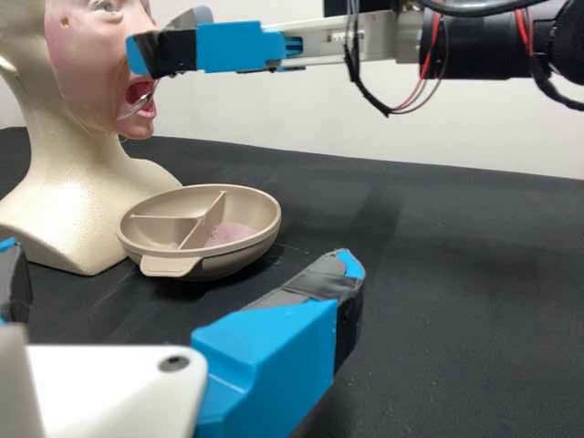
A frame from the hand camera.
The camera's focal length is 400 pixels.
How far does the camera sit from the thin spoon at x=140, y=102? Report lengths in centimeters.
40.6
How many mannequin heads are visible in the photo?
One mannequin head
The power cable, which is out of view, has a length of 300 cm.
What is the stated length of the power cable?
The stated length of the power cable is 300 cm.
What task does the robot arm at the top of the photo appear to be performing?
Feeding a mannequin head
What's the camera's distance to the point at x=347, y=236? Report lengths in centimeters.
48.3
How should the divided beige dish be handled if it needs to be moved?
It should be gripped firmly by its rim or tab and kept level so that its contents do not spill.
